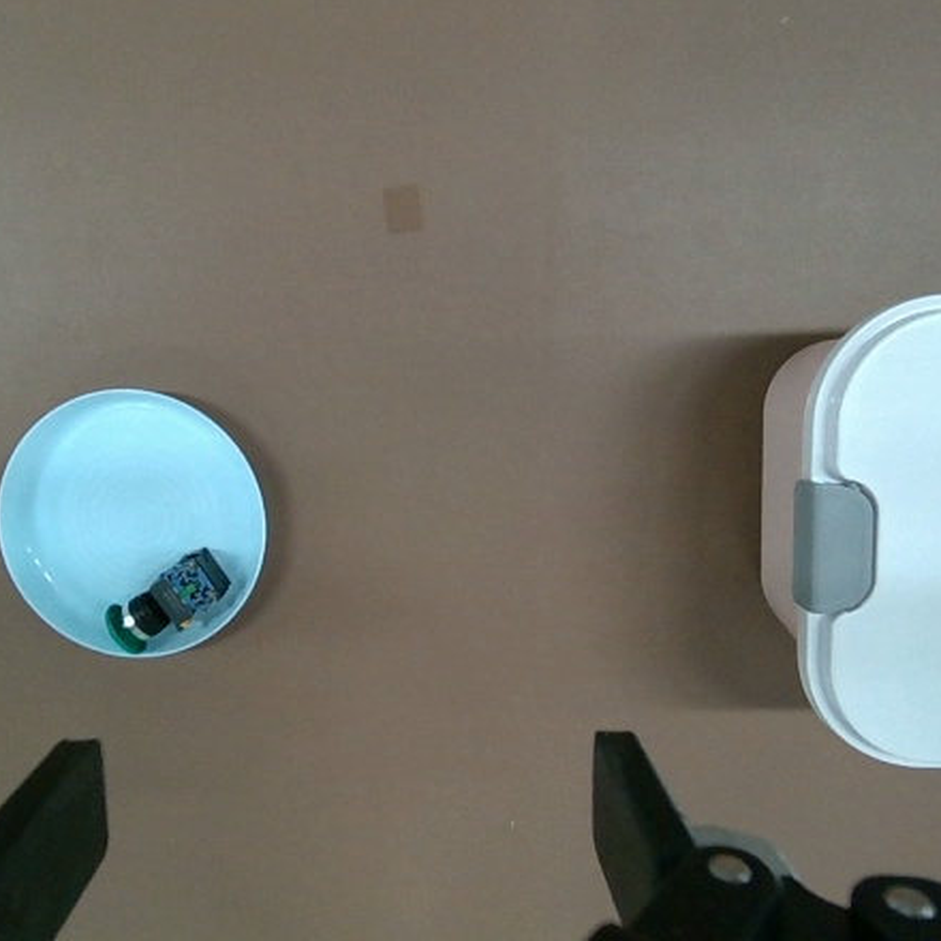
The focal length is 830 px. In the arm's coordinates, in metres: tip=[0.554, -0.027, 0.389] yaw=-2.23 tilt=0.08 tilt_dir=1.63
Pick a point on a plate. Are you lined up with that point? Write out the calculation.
Plate: at (127, 480)
Where the gripper would land: (425, 447)
Offset right in the picture: about -0.206 m
Offset up in the picture: about -0.019 m
Picture right, in the arm's axes = (cos(yaw), sin(yaw)) = (cos(-2.23), sin(-2.23)) = (-0.612, -0.790)
Picture up, in the arm's axes = (-sin(yaw), cos(yaw)) = (0.790, -0.612)
Move = offset right * picture right + offset up * picture up = -0.206 * (-0.612, -0.790) + (-0.019) * (0.790, -0.612) = (0.111, 0.174) m
Goal = tip + move = (0.554, -0.027) + (0.111, 0.174) = (0.665, 0.147) m
Distance to move = sqrt(0.111^2 + 0.174^2) = 0.206 m
Lined up (within 0.02 m)? 0.206 >= 0.02, so no
